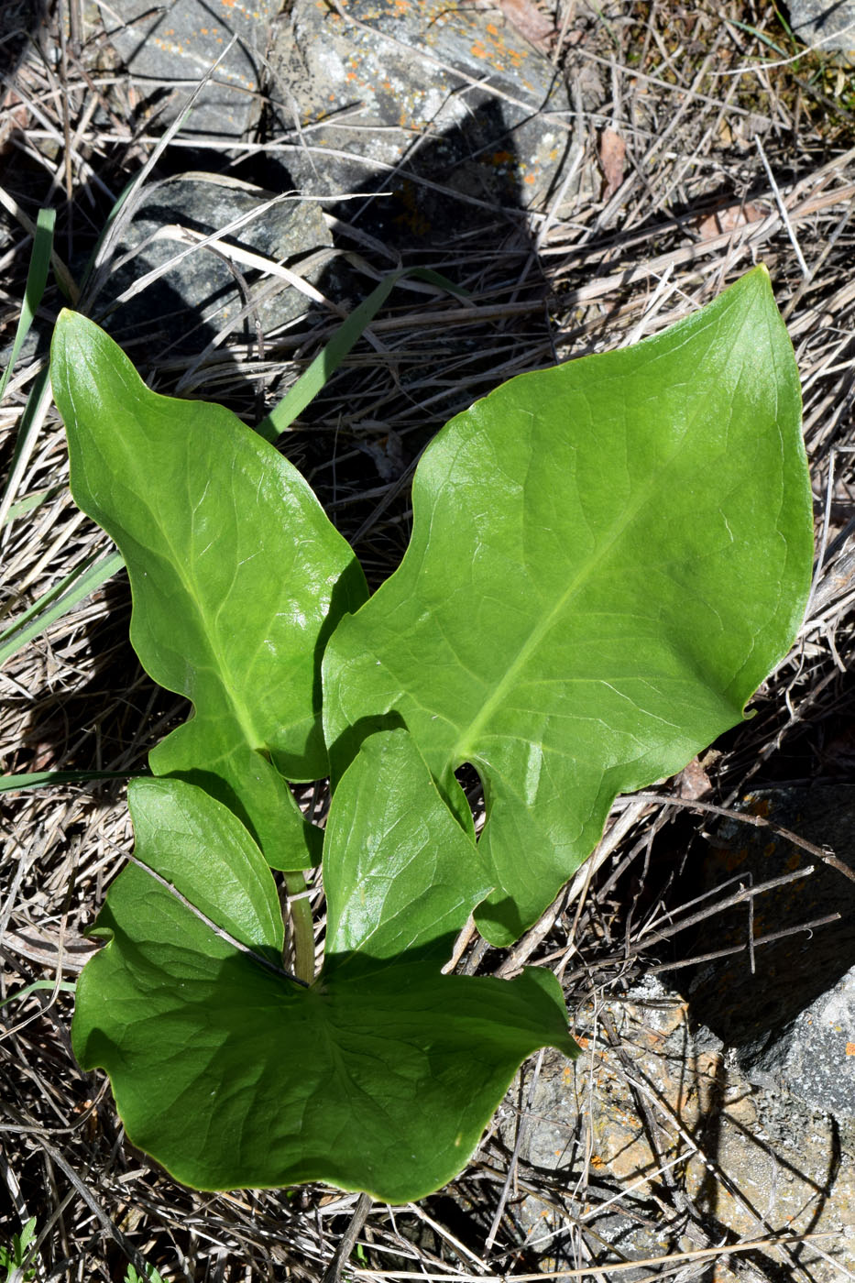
> closest to cam between the rosette of leaves at 391,692 and the rock at 208,268?
Depth-wise, of the rosette of leaves at 391,692 and the rock at 208,268, the nearer is the rosette of leaves.
> is the green grass blade at 343,349 closer than 20 centimeters to the camera
no
> From this vantage point, how far off is the point at 80,848?
By my estimate, the point at 80,848 is 41.0 centimeters from the camera.
> Less than 77 centimeters between the lens and the point at 215,619?
yes
> Distance of the point at 630,169 from the lens?
From the lens, the point at 630,169 is about 53.6 centimeters away.
> What distance separates the point at 243,205 from the camera?
The camera sees the point at 243,205 at a depth of 46.6 centimeters.
> The rock at 208,268 to the rosette of leaves at 391,692, how far?
The distance of the rock at 208,268 from the rosette of leaves at 391,692 is about 18.4 centimeters.
> how far between the point at 80,848 and the green grass blade at 343,349
distance from the point at 80,848 to the green grass blade at 343,349 is roughly 17.1 centimeters
